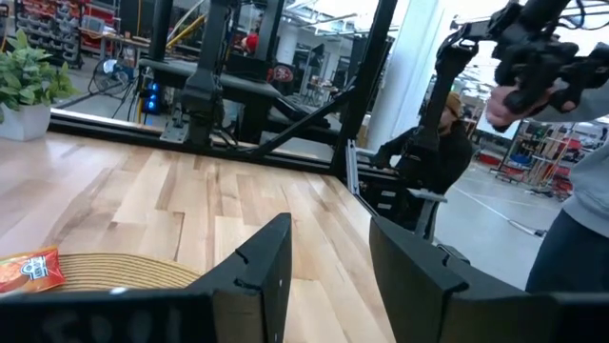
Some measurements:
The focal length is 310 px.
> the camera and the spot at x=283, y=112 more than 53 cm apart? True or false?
True.
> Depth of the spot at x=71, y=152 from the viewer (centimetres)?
54.8 cm.
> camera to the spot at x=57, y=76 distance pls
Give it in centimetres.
54.0 cm.
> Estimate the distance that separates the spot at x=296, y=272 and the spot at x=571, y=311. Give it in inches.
14.8 in.
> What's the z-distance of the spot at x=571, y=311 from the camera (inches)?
1.4 in.
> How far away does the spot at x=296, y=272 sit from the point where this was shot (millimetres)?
392 mm.
